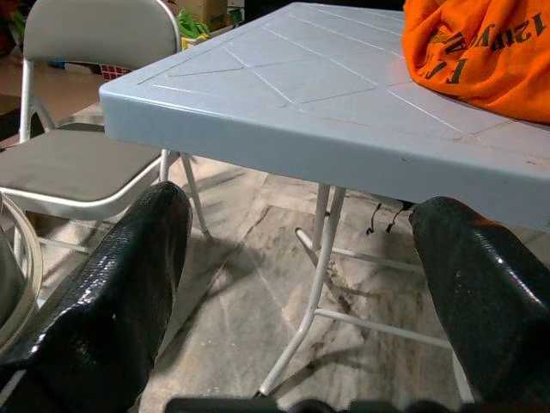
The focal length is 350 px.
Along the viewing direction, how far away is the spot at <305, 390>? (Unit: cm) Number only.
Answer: 83.2
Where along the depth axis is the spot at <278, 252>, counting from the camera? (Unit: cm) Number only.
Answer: 115.7
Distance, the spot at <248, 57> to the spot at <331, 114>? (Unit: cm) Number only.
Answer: 19.2
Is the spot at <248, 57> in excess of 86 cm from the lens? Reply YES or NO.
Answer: NO
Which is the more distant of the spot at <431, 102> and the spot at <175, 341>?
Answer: spot at <175, 341>
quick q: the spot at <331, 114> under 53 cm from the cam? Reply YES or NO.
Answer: YES
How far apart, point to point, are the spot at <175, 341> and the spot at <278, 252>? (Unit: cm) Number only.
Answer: 41.6
